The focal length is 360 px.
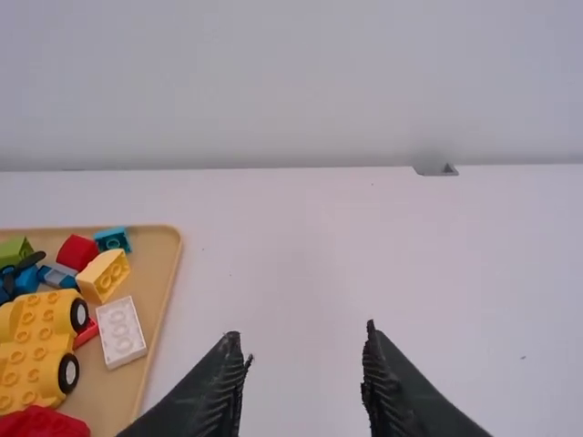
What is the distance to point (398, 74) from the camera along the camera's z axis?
19.91 inches

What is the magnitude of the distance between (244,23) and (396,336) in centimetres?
41.4

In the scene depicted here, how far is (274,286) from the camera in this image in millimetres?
371

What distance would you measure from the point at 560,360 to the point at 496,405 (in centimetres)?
8.4

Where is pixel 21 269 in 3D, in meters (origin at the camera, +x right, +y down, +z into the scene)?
(-0.277, 0.048, 0.350)

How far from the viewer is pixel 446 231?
0.444 m

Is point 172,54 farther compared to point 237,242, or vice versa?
point 172,54

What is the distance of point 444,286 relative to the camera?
1.230 ft

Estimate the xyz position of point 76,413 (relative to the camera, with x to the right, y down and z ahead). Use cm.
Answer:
(-17.0, 14.6, 26.7)

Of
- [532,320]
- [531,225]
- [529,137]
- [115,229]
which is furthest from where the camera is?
[529,137]

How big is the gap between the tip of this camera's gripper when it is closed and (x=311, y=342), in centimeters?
23.8

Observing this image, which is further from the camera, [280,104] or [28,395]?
[280,104]

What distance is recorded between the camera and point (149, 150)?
0.550m

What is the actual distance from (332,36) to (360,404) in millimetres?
434

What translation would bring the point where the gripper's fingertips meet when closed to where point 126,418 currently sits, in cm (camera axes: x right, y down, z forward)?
(-13.1, 11.3, 17.0)

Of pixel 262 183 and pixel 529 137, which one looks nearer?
pixel 262 183

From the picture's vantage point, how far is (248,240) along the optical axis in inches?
16.76

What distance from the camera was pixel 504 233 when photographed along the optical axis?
0.444 meters

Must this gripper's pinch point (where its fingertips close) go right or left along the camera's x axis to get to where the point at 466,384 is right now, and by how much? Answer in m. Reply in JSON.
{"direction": "right", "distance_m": 0.138}

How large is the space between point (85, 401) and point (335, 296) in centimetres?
23.1

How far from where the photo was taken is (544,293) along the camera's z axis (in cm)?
36.8

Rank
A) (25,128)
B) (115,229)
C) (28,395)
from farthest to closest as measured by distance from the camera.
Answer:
(25,128), (115,229), (28,395)

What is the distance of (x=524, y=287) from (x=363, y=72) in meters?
0.341

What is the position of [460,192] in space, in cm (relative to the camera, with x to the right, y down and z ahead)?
(23.4, -4.3, 51.5)

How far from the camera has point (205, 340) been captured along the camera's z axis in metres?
0.320

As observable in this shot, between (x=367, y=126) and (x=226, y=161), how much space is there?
0.752 feet

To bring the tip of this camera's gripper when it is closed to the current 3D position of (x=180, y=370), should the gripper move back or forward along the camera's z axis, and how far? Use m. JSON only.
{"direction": "forward", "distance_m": 0.202}
